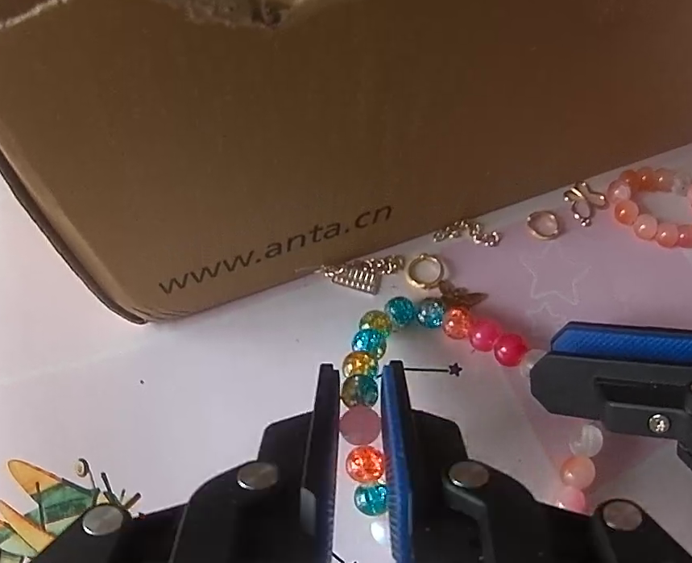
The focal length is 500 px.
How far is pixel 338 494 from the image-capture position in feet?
0.441

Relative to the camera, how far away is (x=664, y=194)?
185mm

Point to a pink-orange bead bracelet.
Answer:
[665,211]

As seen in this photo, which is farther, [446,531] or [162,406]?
[162,406]

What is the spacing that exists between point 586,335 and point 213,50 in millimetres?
119

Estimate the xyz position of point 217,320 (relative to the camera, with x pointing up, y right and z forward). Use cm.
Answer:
(-1.3, -4.4, 16.5)

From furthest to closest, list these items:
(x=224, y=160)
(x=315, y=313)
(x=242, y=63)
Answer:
1. (x=315, y=313)
2. (x=224, y=160)
3. (x=242, y=63)

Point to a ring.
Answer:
[421, 270]

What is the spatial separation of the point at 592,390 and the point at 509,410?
2.9 cm

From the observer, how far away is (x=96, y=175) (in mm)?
103

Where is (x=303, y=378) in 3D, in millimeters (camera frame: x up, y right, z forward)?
(-30, -13, 154)

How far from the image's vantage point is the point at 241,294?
0.165 m

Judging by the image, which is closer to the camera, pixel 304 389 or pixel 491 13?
pixel 491 13

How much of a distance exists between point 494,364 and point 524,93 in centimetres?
8.4

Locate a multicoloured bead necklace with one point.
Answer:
(406,312)

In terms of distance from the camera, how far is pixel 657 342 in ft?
0.387

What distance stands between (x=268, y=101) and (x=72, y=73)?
0.145 feet

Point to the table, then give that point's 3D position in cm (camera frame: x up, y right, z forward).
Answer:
[29,364], at (-3.2, -11.8, 15.7)

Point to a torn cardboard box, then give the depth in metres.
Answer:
[352, 82], 0.109 metres

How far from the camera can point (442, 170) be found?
0.490ft

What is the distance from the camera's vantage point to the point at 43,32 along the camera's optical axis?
2.74 inches

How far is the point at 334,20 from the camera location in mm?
92
